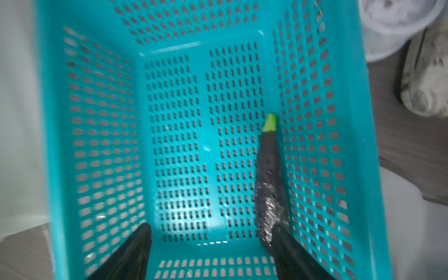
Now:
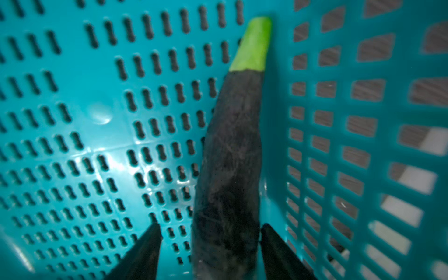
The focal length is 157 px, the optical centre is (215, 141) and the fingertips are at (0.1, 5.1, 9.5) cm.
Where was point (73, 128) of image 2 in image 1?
[197, 152]
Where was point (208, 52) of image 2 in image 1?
[251, 127]
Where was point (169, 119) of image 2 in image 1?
[234, 151]
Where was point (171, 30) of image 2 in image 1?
[238, 119]
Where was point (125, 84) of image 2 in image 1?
[220, 136]
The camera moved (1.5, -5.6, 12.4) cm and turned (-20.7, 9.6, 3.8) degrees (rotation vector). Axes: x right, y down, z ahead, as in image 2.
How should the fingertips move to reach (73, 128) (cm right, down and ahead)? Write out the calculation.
In image 1: (197, 152)
Lens distortion: small
With the camera's turn undone = (197, 152) rotated by (20.7, -9.6, -3.8) degrees = (167, 95)
Parallax in x = 167 − 73 = 94 px
Pixels from centre = 167 − 215 = -48 px
Depth = (focal length × move right − pixels from centre × move ahead) / parallax = (157 × 1.5 − (-48) × 12.4) / 94 = (235.5 − (-595.2)) / 94 = 830.7 / 94 = 8.8 cm
Right of the camera = (x − centre x) × depth / focal length = (73 − 215) × 8.8 / 157 = -8.0 cm
Down from the camera = (y − centre y) × depth / focal length = (128 − 141) × 8.8 / 157 = -0.7 cm
From the fingertips = (right, down, depth) − fingertips = (-8.0, -0.7, 8.8) − (0.1, 5.1, 9.5) = (-8.1, -5.8, -0.7) cm
Is that point where the fingertips would close? no
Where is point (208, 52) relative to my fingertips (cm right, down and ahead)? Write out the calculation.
In image 1: (251, 127)
Lens distortion: small
With the camera's turn undone = (251, 127) rotated by (20.7, -9.6, -3.8) degrees = (223, 64)
Parallax in x = 223 − 208 = 15 px
Pixels from centre = 223 − 215 = 8 px
Depth = (focal length × move right − pixels from centre × move ahead) / parallax = (157 × 1.5 − 8 × 12.4) / 15 = (235.5 − 99.2) / 15 = 136.3 / 15 = 9.1 cm
Right of the camera ≈ -0.4 cm
Down from the camera ≈ -4.8 cm
From the fingertips = (right, down, depth) − fingertips = (-0.4, -4.8, 9.1) − (0.1, 5.1, 9.5) = (-0.5, -9.9, -0.4) cm
Is that point where the fingertips would close? no
